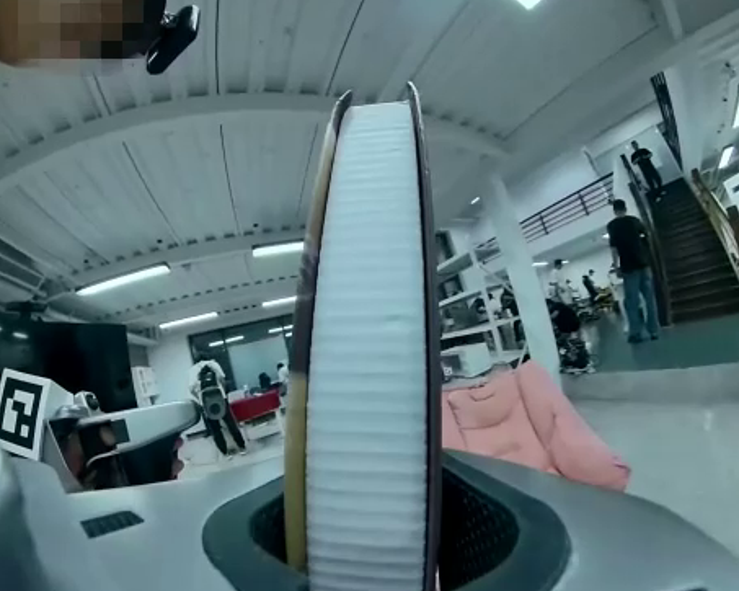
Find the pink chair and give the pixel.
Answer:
[529, 417]

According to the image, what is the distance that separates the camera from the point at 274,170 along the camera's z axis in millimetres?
2089

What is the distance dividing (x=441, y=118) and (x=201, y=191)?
221.5 cm

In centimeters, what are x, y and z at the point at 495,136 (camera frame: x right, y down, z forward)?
(126.5, -169.2, 218.5)

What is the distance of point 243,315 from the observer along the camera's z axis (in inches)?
207.43

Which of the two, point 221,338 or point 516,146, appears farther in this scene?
point 221,338

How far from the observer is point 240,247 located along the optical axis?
289.3cm

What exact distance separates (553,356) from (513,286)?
0.874m

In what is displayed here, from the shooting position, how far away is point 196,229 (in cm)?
246.1

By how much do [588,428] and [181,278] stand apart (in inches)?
184.25

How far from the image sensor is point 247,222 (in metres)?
2.715

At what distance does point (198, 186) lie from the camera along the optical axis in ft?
6.280

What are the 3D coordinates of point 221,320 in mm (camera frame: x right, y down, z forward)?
(-3349, 505, 5106)

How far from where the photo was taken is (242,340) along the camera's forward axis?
5.200 meters

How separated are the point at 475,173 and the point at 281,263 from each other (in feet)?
10.535

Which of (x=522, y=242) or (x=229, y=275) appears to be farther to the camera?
(x=229, y=275)

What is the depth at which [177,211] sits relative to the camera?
81.51 inches

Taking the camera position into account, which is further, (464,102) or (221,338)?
(221,338)
